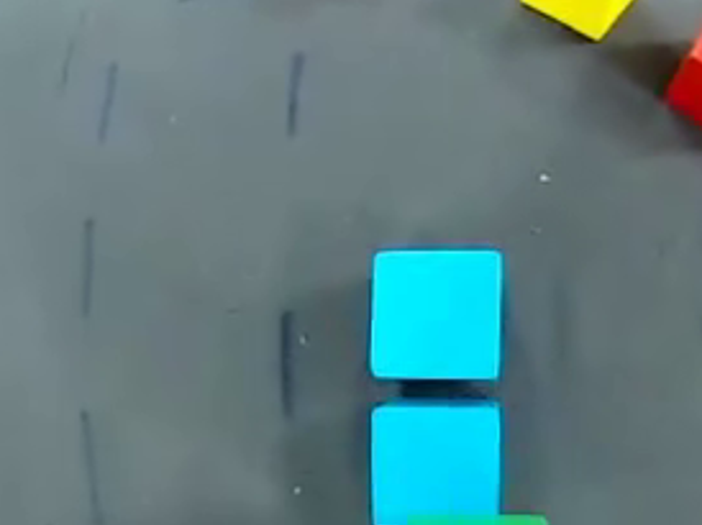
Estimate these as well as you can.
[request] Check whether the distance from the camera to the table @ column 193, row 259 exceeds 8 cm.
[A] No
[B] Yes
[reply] B
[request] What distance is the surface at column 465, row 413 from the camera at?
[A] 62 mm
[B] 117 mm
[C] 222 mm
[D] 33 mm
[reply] B
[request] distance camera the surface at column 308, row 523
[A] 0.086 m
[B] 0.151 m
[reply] B
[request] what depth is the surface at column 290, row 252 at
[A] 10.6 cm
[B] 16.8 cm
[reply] B
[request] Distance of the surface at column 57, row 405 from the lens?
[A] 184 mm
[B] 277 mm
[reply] A
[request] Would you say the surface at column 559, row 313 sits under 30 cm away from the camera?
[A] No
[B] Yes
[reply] B
